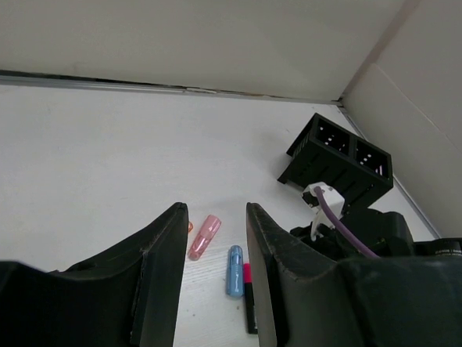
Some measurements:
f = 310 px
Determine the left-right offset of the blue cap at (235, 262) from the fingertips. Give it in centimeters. 1.8 cm to the right.
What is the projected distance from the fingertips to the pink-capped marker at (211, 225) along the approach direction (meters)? Estimated 0.179 m.
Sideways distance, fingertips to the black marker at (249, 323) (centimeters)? It comes to 3.8 cm to the right.
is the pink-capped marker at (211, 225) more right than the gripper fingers no
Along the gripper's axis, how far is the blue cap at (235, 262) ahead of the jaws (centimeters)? 12.0 cm.
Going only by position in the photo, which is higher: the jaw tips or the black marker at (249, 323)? In the photo, the jaw tips appear higher than the black marker at (249, 323).
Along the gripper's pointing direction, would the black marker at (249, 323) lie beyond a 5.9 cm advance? no
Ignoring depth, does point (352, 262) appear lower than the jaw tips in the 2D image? Yes.
